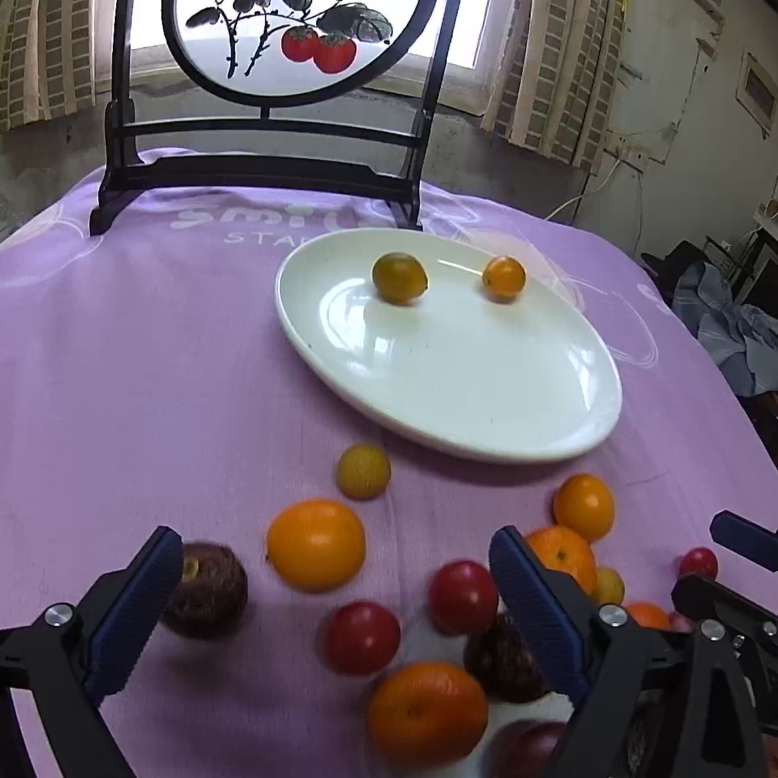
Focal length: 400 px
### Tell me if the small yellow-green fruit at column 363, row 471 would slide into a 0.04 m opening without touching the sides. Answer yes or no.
Yes

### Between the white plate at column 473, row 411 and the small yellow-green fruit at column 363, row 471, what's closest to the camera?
small yellow-green fruit

